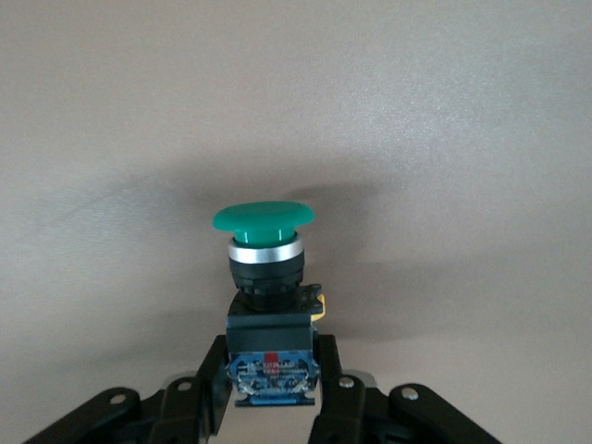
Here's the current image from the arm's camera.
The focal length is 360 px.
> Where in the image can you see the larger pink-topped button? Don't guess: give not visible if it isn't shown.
not visible
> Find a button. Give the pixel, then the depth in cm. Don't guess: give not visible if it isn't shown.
(264, 278), 13.6 cm
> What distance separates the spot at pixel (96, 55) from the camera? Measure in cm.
16.2 cm, roughly.
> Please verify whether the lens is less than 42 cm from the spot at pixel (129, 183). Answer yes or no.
Yes
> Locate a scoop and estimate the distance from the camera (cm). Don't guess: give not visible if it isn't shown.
not visible
